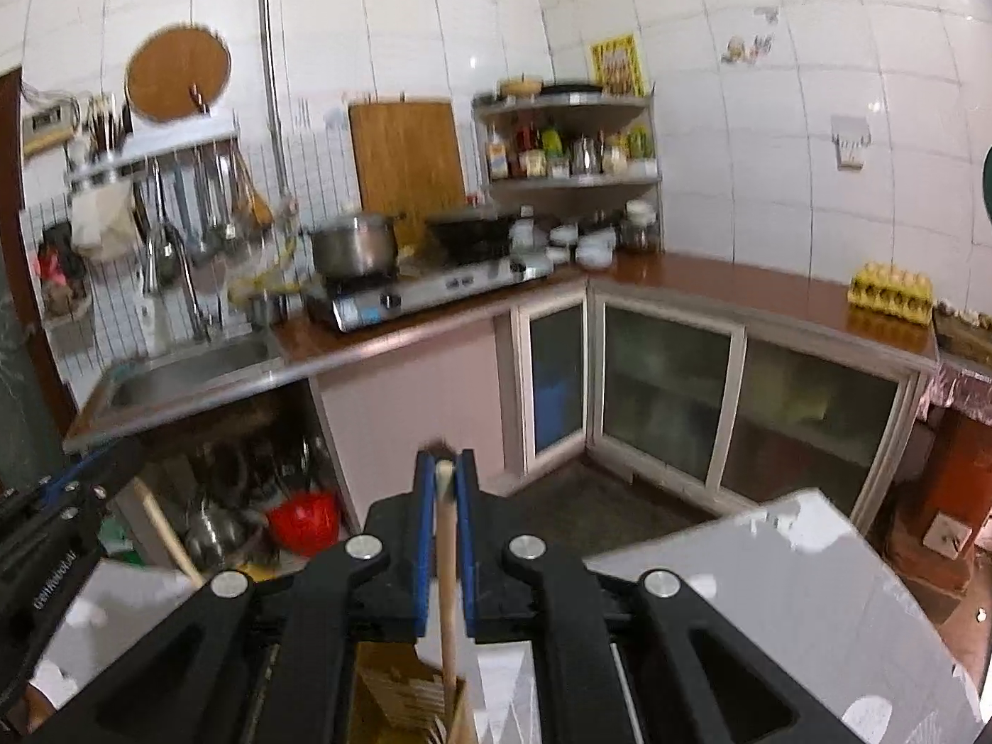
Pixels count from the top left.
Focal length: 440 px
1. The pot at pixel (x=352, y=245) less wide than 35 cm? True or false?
True
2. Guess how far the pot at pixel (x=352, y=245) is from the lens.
About 113 cm
